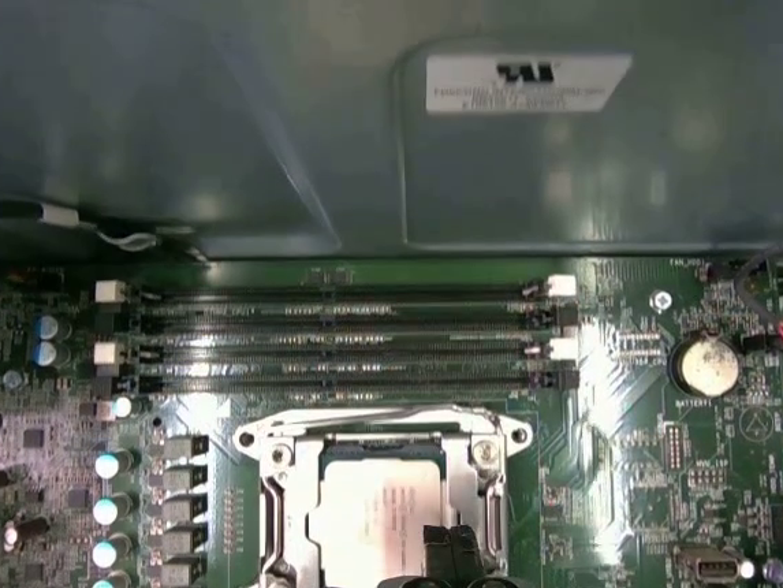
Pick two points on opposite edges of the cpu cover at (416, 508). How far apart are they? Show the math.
Physical size ≈ 8.3 cm
Edge pixels: (258, 514), (507, 506)
Size in pixels = √((507 − 258)² + (514 − 506)²) = 249 px
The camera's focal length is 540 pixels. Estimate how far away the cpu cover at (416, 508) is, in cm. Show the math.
Depth = focal length × physical size / size in pixels = 540 × 8.3 / 249 = 18.0 cm
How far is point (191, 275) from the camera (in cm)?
19.1
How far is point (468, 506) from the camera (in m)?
0.179
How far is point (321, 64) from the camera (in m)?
0.079
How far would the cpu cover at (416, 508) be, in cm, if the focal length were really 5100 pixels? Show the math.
Depth = focal length × physical size / size in pixels = 5100 × 8.3 / 249 = 170.0 cm
